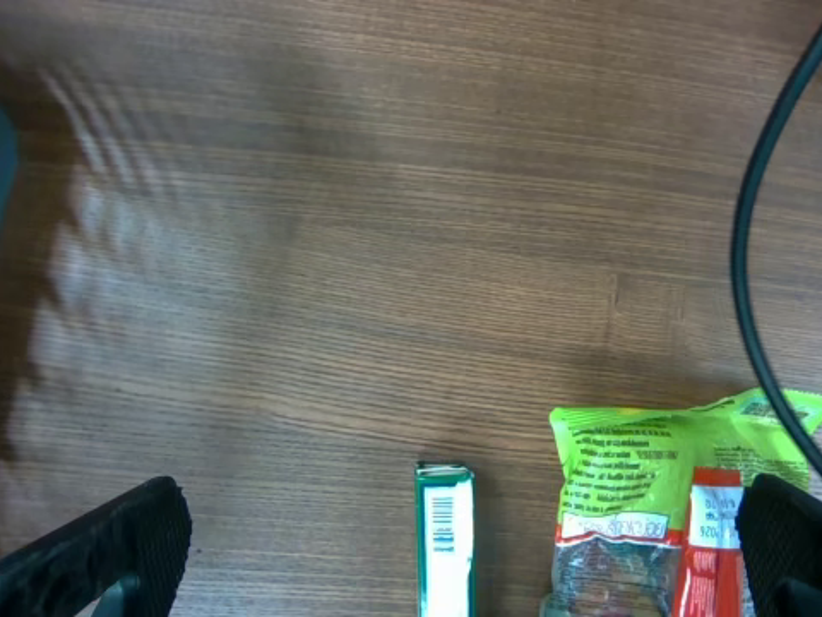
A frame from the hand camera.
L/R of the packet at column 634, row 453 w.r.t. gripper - Right
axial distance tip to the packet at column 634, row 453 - 4.6 in
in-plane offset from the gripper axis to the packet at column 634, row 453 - Right by 2.9 in, down by 3.5 in
